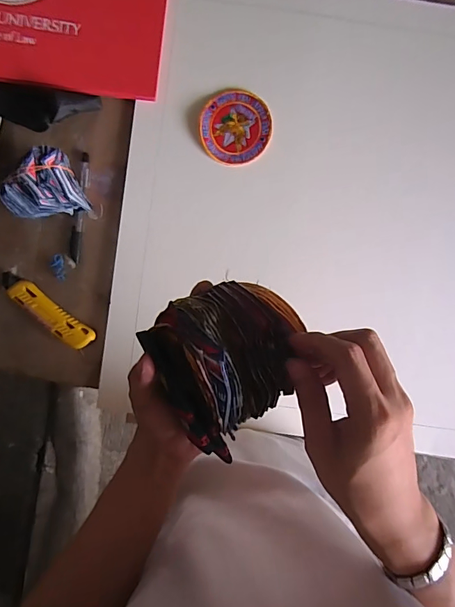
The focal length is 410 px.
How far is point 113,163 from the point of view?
54.6 centimetres

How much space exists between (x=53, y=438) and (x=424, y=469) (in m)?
1.214

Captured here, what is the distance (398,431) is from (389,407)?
0.015 meters

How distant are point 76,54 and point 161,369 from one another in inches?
17.35

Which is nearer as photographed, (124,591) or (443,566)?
(443,566)

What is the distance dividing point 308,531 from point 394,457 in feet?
0.396

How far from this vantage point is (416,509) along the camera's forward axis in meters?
0.272

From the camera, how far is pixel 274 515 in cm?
35.6

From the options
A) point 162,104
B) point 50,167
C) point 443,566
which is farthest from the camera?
point 162,104

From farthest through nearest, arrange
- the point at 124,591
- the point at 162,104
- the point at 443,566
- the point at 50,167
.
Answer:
the point at 162,104, the point at 50,167, the point at 124,591, the point at 443,566

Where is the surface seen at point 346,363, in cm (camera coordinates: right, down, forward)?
(7.4, 3.7, 25.7)

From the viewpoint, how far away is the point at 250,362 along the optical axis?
0.290 metres

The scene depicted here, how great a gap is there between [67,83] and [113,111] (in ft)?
0.198

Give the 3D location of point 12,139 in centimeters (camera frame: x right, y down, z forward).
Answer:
(-28.6, -21.8, 55.0)

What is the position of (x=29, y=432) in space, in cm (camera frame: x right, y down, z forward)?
(-65.7, 42.8, 137.2)

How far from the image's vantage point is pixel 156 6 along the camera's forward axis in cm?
52.0

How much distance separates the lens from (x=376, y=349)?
27.1 centimetres

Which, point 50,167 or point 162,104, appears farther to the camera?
point 162,104

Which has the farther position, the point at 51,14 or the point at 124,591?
the point at 51,14

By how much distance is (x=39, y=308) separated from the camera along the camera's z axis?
0.550m

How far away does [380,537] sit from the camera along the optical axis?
26.6 centimetres

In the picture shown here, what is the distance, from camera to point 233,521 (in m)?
0.353

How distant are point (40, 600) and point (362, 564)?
0.247 m
